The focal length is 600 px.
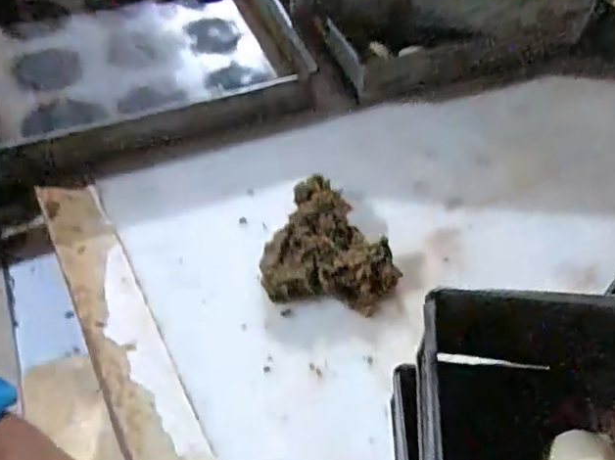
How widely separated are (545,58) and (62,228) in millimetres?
692

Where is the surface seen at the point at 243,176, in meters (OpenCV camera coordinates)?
(-0.084, -0.070, 0.794)

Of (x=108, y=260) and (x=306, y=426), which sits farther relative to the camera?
(x=108, y=260)

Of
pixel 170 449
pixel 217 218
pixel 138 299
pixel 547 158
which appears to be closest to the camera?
pixel 170 449

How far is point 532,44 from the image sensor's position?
2.756 ft

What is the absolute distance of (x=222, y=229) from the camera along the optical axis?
694 mm

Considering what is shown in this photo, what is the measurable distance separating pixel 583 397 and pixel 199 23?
788 millimetres

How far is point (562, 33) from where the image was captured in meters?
0.833

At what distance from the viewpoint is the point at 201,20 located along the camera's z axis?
94.2 cm

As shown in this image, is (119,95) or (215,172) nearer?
(215,172)

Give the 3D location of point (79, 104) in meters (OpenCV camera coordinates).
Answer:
(-0.302, -0.166, 0.813)

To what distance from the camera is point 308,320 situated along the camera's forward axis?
2.032 ft

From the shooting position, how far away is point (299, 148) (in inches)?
31.20

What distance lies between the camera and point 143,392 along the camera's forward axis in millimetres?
570

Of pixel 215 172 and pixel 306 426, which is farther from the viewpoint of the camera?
pixel 215 172

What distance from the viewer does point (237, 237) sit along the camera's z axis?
27.07 inches

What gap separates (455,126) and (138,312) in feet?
1.561

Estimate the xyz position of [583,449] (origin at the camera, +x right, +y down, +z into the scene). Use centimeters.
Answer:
(14.7, 11.7, 31.0)

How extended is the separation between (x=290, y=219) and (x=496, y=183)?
31.2 centimetres

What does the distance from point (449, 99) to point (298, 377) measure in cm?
47.1

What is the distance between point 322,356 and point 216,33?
0.554 m

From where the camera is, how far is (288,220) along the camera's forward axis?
668 mm

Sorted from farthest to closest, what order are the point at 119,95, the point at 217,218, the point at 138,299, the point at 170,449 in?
the point at 119,95 > the point at 217,218 > the point at 138,299 > the point at 170,449
